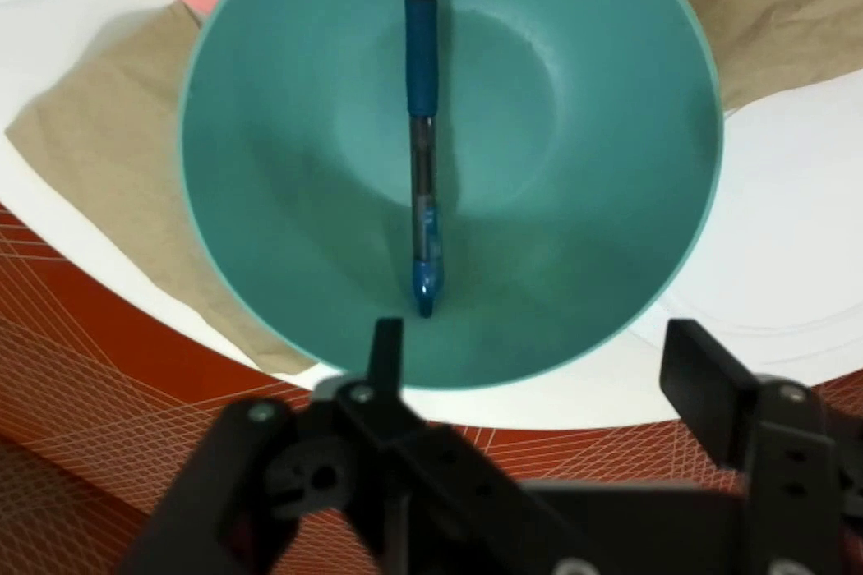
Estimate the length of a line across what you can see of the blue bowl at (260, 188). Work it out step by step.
Actual span: about 16.6 cm
Edge pixels: (185, 186), (716, 186)
Apparent span = 716 - 185 = 531 px
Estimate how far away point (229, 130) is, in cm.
19.7
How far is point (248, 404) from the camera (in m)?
0.112
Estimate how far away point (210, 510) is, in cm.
8.8
